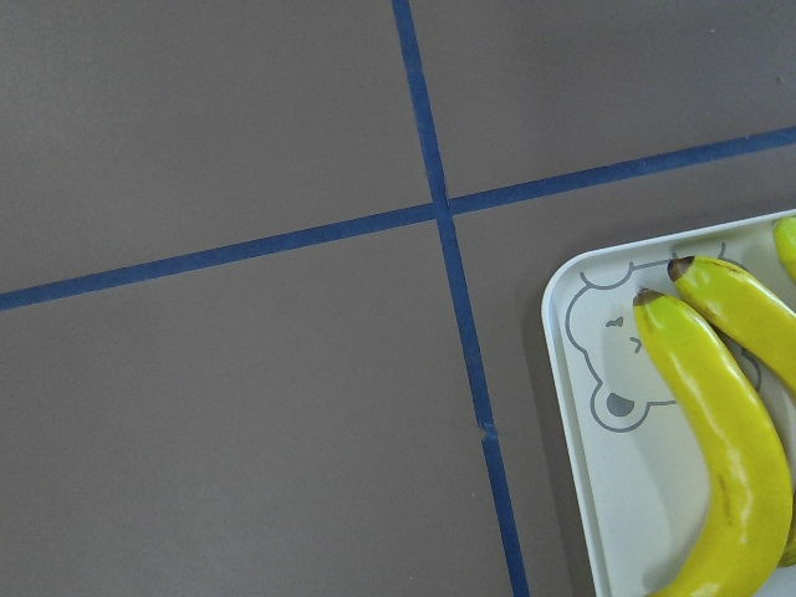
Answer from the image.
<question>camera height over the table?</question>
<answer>It's 342 millimetres up.</answer>
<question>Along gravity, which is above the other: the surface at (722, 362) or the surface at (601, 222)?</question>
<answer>It's the surface at (722, 362).</answer>
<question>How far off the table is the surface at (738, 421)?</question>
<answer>It's 31 millimetres up.</answer>
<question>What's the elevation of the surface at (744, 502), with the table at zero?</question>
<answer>Its height is 31 millimetres.</answer>
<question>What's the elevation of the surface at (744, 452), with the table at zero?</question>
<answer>It's 31 millimetres up.</answer>
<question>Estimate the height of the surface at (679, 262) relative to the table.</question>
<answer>It's 16 millimetres up.</answer>
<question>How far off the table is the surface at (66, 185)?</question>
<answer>Its height is 0 millimetres.</answer>
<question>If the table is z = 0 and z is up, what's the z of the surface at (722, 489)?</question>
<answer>It's 25 millimetres up.</answer>
